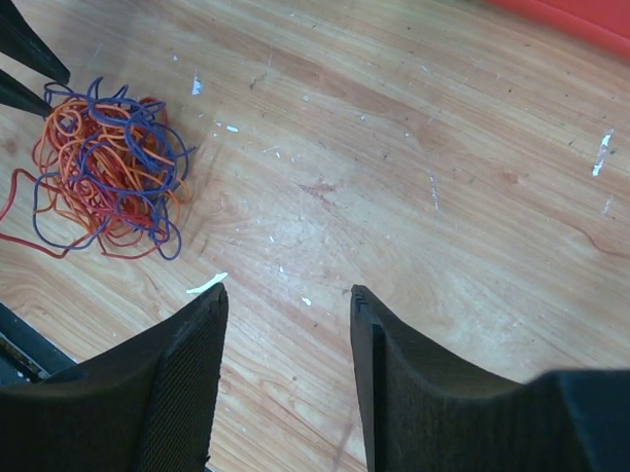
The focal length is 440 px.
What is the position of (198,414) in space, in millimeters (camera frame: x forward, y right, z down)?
(106, -28, 43)

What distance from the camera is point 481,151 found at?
0.841ft

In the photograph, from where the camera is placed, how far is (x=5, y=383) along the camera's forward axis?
1.153 feet

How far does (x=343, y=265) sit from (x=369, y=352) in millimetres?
174

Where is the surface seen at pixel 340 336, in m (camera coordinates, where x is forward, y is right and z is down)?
(0.277, 0.016, 0.063)

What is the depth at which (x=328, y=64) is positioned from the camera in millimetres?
281

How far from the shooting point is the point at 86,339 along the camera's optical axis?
0.330m

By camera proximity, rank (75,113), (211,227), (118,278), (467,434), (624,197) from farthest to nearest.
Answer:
(118,278) > (211,227) > (75,113) > (624,197) > (467,434)

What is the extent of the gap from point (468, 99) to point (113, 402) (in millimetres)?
253

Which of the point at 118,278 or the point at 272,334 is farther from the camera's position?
the point at 118,278

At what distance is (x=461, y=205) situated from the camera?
0.259 meters

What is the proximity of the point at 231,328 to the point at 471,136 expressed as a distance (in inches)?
7.66

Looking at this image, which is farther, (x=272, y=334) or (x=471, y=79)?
(x=272, y=334)

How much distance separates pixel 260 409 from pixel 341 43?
9.55 inches

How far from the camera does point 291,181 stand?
0.287 metres

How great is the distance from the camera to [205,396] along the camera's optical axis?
11.4 centimetres

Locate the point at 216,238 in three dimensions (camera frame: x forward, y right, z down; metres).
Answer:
(0.301, -0.067, 0.001)

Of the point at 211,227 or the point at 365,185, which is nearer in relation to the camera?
the point at 365,185

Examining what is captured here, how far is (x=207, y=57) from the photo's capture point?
305mm

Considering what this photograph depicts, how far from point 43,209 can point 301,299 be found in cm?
21.9

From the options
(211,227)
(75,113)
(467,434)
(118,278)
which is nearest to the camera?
(467,434)

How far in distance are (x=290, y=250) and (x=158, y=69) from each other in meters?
0.164

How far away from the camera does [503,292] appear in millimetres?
252
